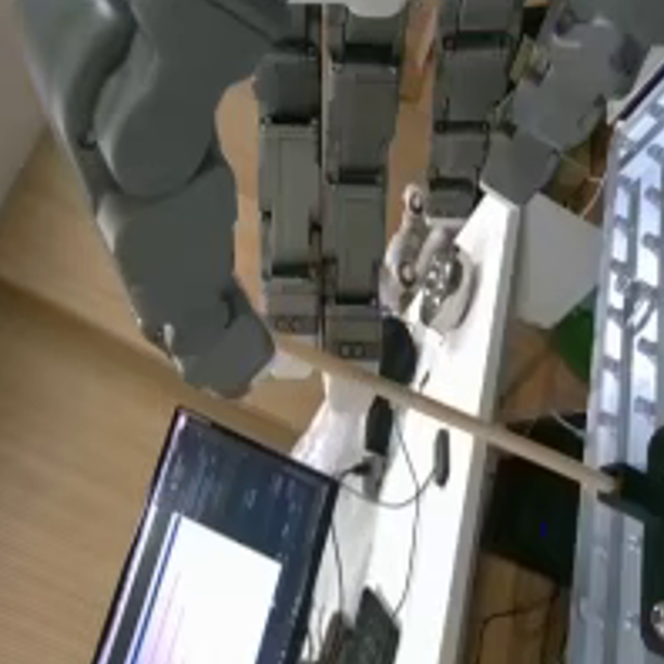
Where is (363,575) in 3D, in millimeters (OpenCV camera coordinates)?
(56, 323, 809)

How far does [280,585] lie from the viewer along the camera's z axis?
0.808 m

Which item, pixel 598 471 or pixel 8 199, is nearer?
pixel 598 471

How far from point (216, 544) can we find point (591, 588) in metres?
0.718

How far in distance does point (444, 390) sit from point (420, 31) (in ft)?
9.082

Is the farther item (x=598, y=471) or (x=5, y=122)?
(x=5, y=122)

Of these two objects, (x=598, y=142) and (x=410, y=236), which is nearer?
(x=598, y=142)

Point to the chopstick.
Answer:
(440, 410)

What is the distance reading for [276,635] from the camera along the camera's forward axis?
0.791 metres

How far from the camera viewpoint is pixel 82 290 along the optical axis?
241.7cm

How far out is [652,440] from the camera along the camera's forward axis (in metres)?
0.198

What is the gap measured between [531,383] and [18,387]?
2466mm

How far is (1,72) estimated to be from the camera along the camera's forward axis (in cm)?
224.1

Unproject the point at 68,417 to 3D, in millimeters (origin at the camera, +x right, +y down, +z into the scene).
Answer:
(-1337, 328, 2378)

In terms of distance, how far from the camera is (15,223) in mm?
2460

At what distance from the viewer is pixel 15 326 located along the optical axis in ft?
8.042

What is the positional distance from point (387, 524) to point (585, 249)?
0.452 m

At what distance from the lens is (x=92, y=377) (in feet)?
7.976
